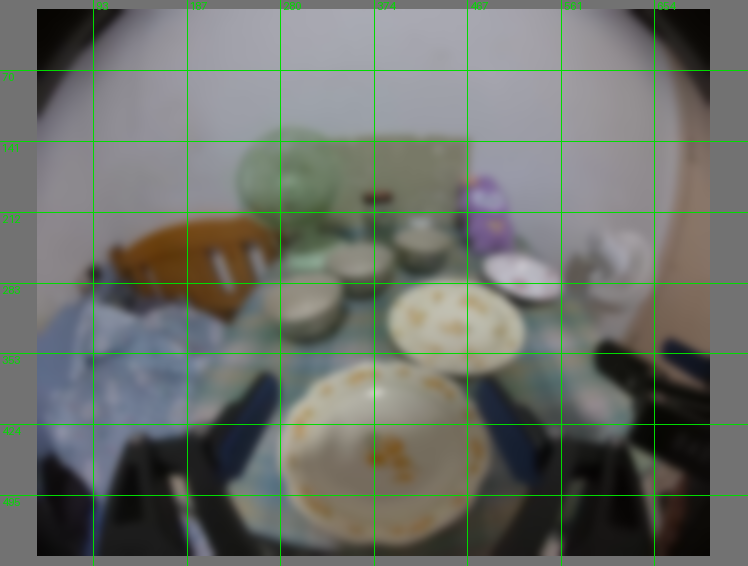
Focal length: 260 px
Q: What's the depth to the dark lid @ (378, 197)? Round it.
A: I'd say 0.54 metres.
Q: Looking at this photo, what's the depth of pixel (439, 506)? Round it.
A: Estimated at 0.18 metres.
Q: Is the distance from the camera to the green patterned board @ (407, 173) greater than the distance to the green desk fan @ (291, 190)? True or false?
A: true
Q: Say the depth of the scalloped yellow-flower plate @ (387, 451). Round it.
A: Looks like 0.24 metres.
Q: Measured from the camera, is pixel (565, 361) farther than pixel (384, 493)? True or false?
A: true
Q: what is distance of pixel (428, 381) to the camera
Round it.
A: 0.29 metres.
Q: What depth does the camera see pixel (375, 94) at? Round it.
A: Its depth is about 0.49 metres.
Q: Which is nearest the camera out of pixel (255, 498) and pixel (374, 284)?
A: Pixel (255, 498) is the nearer one.
